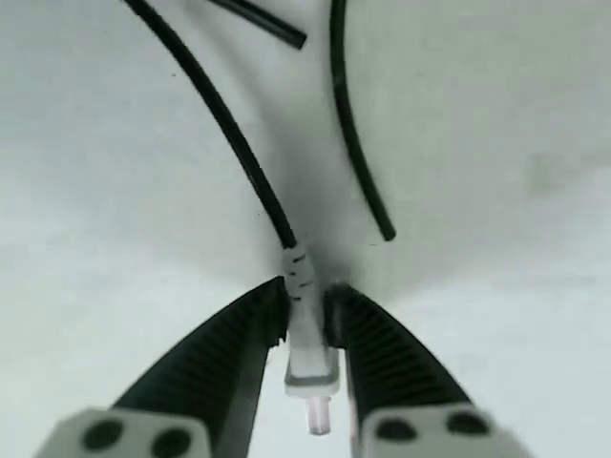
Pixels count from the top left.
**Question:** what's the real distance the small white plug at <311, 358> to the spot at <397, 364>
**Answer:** 3.6 centimeters

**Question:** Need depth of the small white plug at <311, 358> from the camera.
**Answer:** 12.4 centimeters

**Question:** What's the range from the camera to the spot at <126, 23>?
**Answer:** 10.0 centimeters

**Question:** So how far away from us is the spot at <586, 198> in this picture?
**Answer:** 10.1 centimeters

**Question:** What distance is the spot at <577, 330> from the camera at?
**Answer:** 11.6 centimeters

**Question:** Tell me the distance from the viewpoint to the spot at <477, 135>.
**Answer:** 9.8 centimeters

